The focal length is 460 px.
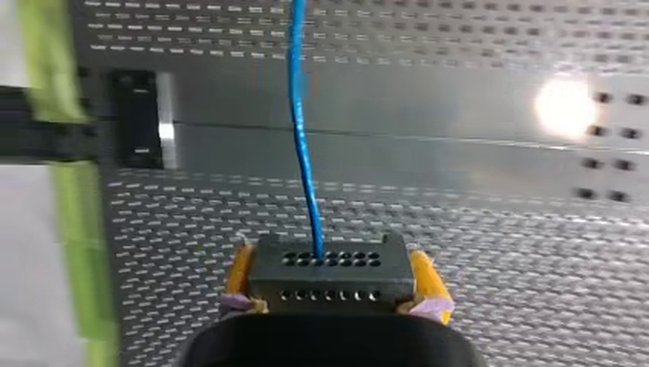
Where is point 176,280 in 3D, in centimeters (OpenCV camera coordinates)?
(-16.8, 9.5, 51.8)

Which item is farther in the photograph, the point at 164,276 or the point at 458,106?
the point at 164,276

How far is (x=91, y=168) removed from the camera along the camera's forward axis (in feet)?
1.61

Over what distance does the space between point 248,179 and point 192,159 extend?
0.203 feet

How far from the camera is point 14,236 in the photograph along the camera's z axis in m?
0.53

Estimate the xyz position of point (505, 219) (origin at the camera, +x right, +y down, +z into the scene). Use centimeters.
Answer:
(17.8, 2.3, 45.9)

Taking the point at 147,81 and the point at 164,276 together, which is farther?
the point at 164,276

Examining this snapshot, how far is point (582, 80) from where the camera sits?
1.373 feet

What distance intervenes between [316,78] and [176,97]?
0.14 metres

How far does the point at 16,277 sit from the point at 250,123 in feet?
1.13

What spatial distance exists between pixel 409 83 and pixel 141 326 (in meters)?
0.41

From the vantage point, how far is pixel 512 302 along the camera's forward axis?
48.1 cm

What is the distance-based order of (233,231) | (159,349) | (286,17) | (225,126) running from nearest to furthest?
(286,17), (225,126), (233,231), (159,349)

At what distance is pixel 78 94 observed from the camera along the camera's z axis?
1.539 ft

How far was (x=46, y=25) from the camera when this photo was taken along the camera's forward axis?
452mm

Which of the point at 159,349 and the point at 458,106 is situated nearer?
the point at 458,106

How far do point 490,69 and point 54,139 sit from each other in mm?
447

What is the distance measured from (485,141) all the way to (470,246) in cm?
10.8

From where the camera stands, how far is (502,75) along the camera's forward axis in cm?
42.4

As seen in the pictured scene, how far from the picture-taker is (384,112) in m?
0.44

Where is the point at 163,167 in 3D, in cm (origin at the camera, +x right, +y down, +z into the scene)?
(-16.9, -3.0, 47.8)

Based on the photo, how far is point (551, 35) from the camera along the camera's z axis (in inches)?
16.20

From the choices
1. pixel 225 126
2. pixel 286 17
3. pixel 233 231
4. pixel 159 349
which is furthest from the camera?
pixel 159 349
